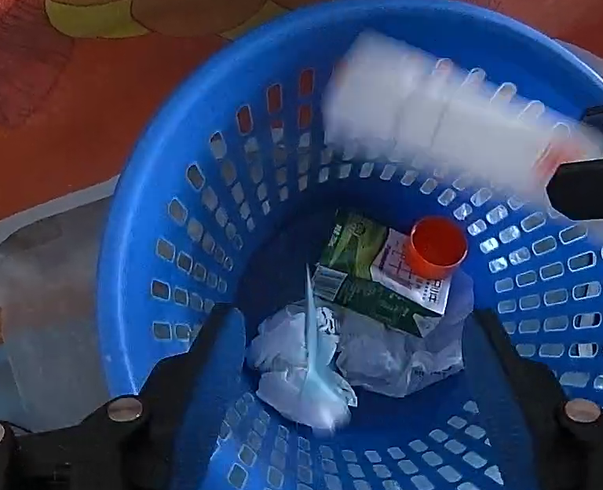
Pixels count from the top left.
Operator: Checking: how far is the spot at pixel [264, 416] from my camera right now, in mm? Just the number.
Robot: 318
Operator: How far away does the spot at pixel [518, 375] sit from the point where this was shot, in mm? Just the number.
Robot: 86
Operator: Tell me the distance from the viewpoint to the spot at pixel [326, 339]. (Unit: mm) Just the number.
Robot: 358
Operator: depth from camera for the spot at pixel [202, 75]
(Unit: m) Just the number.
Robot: 0.175
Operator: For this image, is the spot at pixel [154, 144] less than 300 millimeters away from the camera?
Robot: yep
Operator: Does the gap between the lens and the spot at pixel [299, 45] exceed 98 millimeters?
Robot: yep
